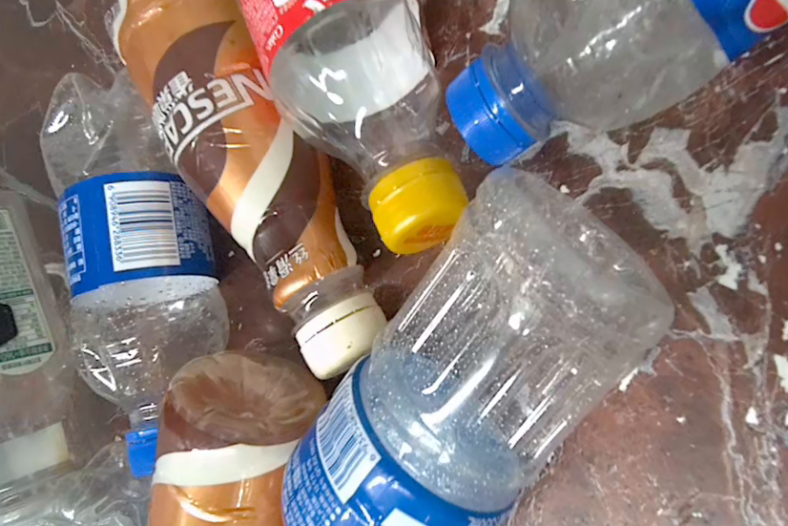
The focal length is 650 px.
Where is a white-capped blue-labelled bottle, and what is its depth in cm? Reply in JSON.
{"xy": [533, 315], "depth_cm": 15.4}
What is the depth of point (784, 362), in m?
0.181
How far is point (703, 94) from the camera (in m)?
0.194
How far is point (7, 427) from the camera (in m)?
0.311
